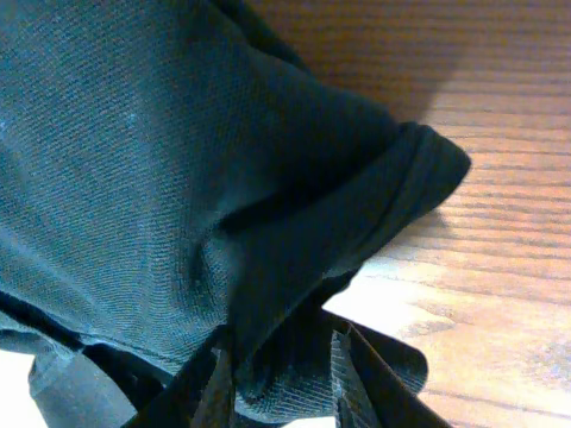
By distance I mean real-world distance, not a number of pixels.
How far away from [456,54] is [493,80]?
16mm

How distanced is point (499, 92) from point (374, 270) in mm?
86

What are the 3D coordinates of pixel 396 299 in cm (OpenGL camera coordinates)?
(5.1, -3.9, -17.9)

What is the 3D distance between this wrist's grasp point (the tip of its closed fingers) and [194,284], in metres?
0.03

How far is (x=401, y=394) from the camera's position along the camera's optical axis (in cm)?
6.3

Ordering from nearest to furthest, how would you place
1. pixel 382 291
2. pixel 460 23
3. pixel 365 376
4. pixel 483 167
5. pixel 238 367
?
1. pixel 365 376
2. pixel 238 367
3. pixel 460 23
4. pixel 483 167
5. pixel 382 291

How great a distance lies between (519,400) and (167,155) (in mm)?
215

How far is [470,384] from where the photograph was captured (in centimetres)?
19.9

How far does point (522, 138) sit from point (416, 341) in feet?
0.35

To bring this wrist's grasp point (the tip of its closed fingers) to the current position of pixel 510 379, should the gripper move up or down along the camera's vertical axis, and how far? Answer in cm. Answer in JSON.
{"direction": "down", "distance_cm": 4.9}

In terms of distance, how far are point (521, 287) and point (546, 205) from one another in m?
0.04

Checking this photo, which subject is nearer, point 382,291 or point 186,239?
point 186,239

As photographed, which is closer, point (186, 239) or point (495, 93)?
point (186, 239)

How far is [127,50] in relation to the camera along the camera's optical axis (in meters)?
0.08

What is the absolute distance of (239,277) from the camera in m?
0.09

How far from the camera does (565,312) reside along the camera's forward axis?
0.562 feet

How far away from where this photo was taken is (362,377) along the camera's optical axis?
6.9 cm

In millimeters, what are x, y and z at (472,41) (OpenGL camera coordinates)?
(61, 57, -126)

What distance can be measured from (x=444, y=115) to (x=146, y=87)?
0.339 ft

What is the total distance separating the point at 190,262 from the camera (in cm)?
9.5

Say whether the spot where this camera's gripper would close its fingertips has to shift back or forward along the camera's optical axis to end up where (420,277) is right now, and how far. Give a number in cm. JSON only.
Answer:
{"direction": "forward", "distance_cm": 7.7}

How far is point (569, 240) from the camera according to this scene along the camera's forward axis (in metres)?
0.15

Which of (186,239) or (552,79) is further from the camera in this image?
(552,79)

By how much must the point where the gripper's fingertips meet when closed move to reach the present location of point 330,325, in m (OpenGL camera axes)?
(0.014, 0.003, -0.015)

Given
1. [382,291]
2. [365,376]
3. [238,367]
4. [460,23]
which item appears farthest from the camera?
[382,291]

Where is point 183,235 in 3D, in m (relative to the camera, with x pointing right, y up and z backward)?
(-0.025, -0.005, -0.093)

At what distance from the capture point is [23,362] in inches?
9.37
